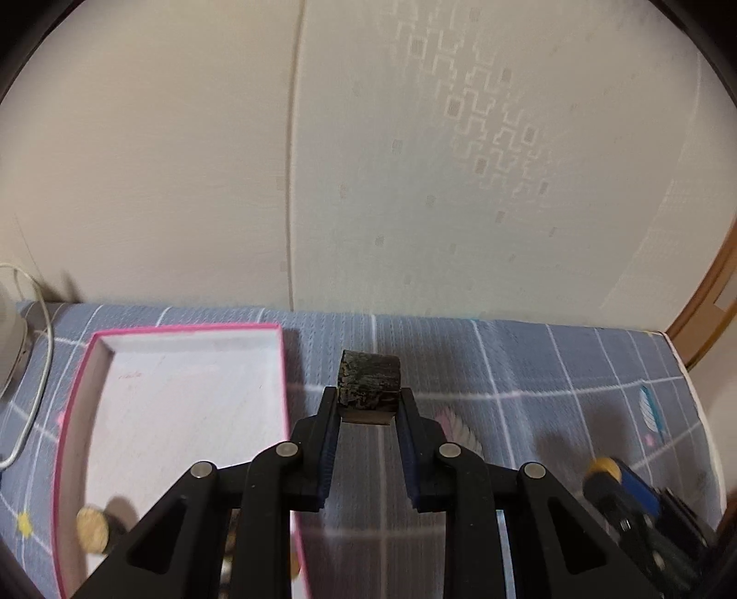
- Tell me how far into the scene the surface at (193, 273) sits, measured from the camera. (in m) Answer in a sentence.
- The range from the camera to the surface at (193, 273) is 0.228 meters.
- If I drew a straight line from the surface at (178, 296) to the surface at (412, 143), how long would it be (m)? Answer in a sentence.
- Between the surface at (178, 296) and the surface at (412, 143), the distance is 0.258 meters.
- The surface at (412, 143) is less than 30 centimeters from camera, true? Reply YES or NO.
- YES.
